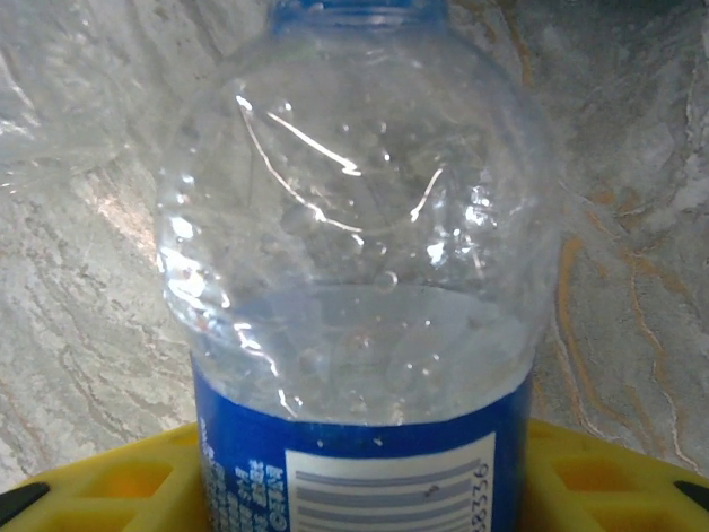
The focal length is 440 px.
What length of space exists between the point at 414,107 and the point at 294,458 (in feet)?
0.22

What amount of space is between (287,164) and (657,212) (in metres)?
0.08

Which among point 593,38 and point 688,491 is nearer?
point 688,491

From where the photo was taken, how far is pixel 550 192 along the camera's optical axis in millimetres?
95

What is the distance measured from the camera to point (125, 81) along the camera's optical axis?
0.09 meters

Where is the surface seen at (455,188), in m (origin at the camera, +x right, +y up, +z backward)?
(0.020, 0.016, -0.089)

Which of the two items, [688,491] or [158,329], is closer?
[688,491]

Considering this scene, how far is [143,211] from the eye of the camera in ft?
0.32

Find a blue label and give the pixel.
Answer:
(246, 443)

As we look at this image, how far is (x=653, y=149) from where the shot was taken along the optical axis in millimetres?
93

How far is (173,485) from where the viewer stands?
63 mm

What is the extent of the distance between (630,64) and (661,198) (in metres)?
0.03

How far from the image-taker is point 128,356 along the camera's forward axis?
10.6 cm

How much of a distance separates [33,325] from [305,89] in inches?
3.38

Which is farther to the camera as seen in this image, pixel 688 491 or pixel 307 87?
pixel 307 87

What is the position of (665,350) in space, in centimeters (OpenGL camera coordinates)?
(7.3, -2.0, -10.3)

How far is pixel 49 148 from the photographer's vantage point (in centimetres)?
9.6

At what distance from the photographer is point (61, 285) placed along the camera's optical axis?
0.10m
